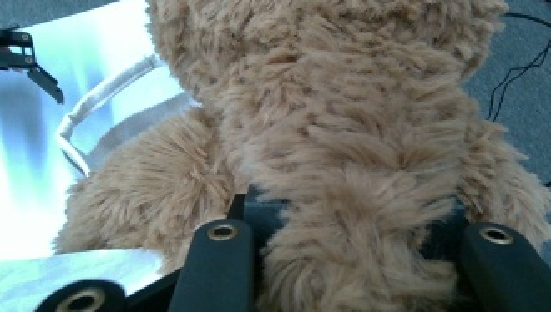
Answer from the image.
Pixel (274, 65) lies at roughly 8.8 centimetres from the camera.
In this image, the depth of pixel (319, 65) is roughly 8.5 centimetres.
Seen from the camera, pixel (358, 150) lies at a depth of 8.0 centimetres.
Of pixel (59, 65) and pixel (323, 10), the one farther from the camera is pixel (59, 65).
Pixel (293, 189) lies at roughly 8.1 centimetres from the camera.
Pixel (59, 209) appears at a camera distance of 40.9 centimetres.
distance from pixel (319, 65) to pixel (358, 150) is roughly 2.2 centimetres
